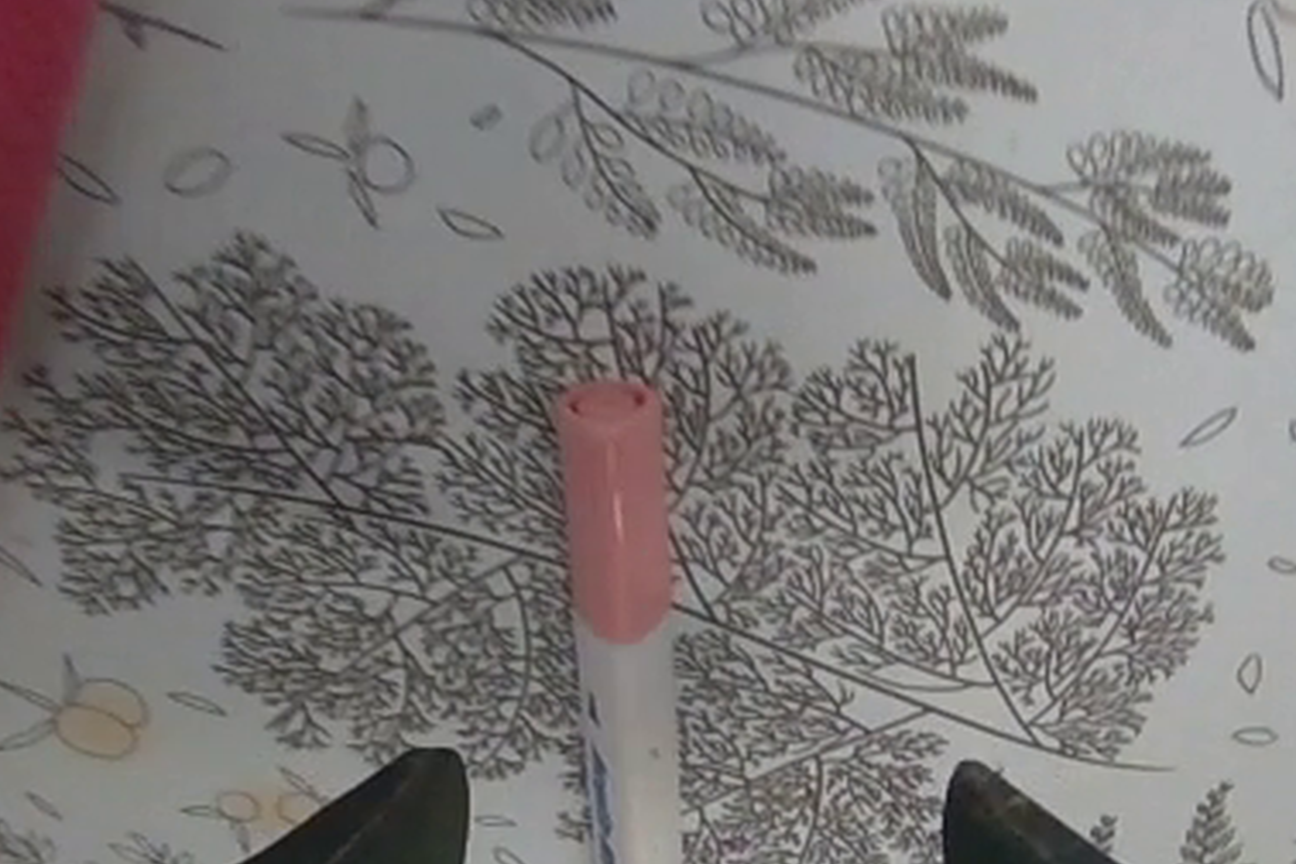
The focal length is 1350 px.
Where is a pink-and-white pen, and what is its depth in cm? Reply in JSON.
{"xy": [605, 420], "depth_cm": 15.7}
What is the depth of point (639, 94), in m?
0.140
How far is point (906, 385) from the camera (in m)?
0.161
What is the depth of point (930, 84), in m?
0.140
